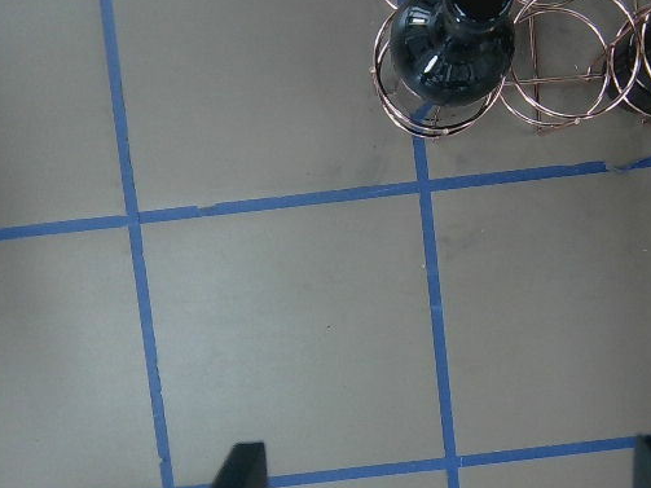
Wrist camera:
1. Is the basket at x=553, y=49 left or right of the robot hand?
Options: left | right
right
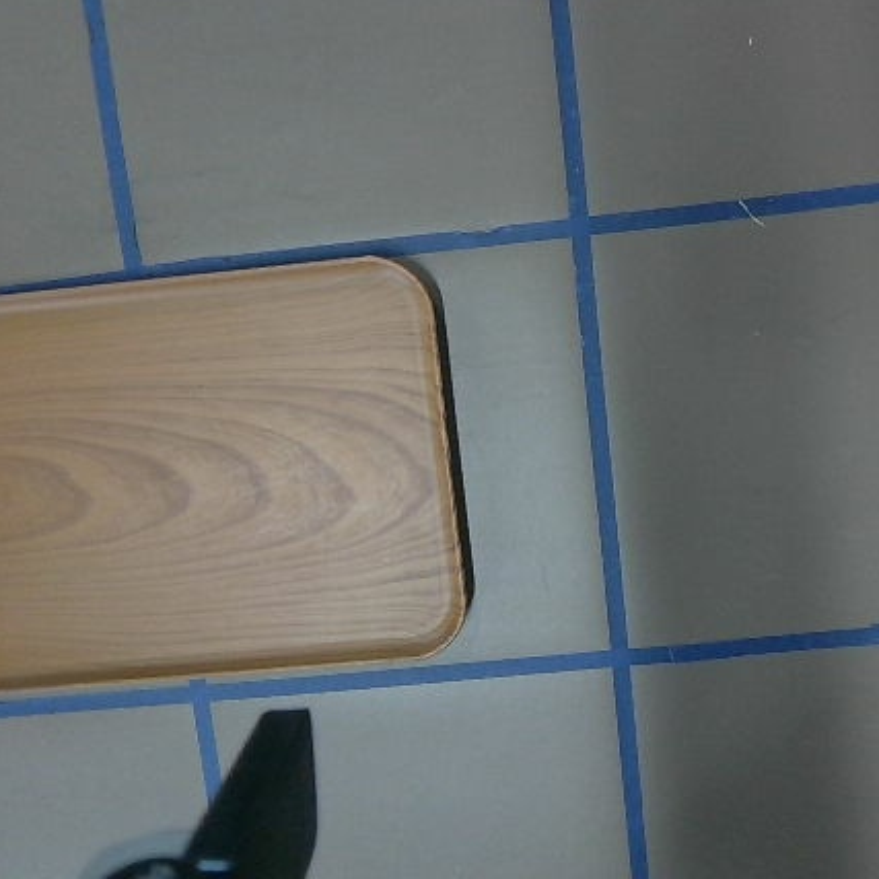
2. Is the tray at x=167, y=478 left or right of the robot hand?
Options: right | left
left
